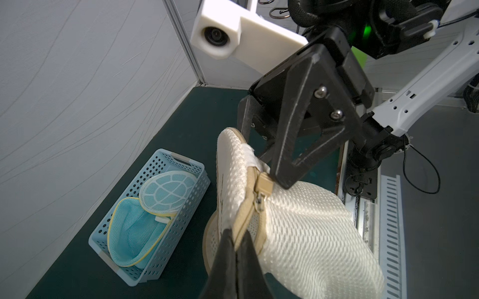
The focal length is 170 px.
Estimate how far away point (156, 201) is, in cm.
48.4
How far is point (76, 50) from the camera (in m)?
0.485
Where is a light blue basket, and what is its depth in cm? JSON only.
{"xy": [165, 161], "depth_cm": 59.7}
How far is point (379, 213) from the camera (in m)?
0.391
